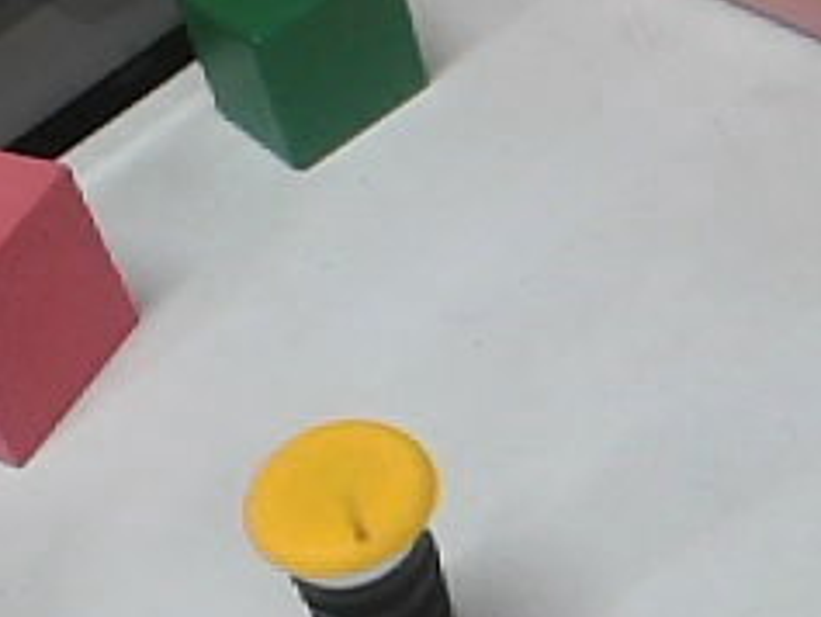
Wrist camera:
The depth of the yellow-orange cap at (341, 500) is 32.1 centimeters.
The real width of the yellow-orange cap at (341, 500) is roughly 3.5 centimeters.
